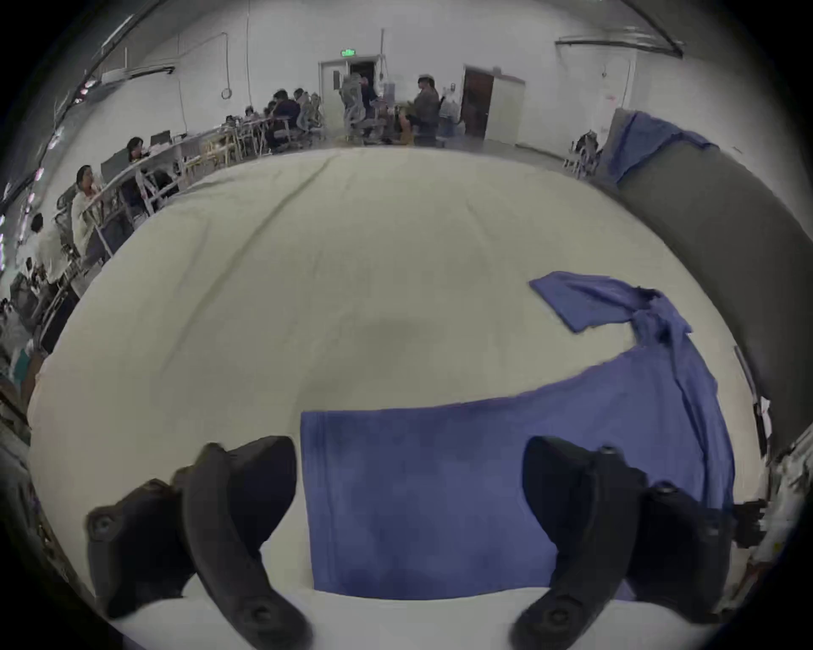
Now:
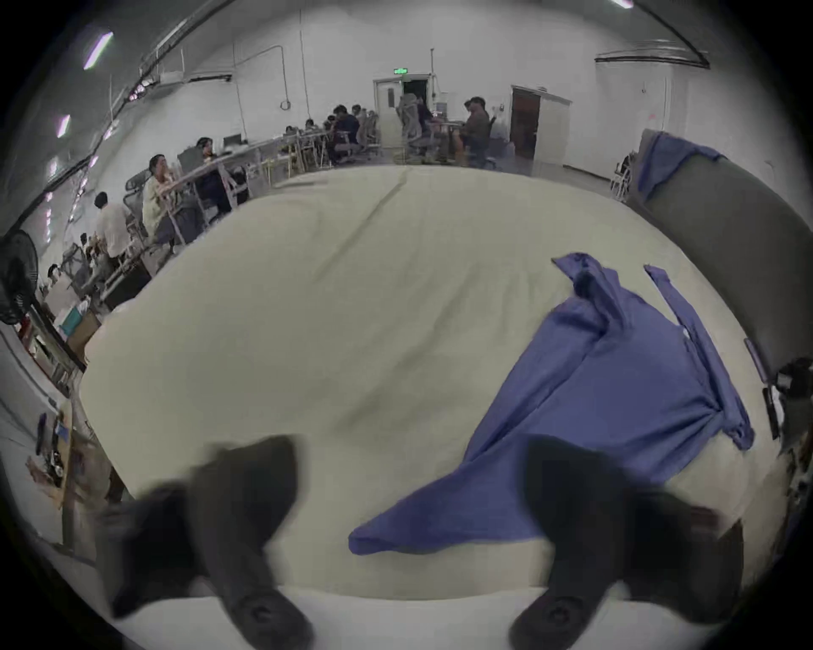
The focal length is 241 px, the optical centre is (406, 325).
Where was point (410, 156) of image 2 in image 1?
[354, 138]
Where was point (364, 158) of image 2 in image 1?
[305, 143]
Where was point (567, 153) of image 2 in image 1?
[520, 133]
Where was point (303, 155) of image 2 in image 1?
[242, 144]
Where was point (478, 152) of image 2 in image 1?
[427, 132]
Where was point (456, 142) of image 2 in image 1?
[402, 123]
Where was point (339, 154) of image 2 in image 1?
[278, 140]
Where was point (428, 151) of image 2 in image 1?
[373, 132]
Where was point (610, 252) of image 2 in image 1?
[597, 255]
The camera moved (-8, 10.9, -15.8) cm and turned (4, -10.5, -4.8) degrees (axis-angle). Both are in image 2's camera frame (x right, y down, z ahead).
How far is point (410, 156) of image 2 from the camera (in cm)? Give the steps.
In image 1: (354, 138)
Lens distortion: too large to triangulate
Estimated depth ≈ 333.7 cm
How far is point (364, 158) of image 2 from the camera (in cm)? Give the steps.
In image 1: (305, 143)
Lens distortion: too large to triangulate
Estimated depth ≈ 395.4 cm
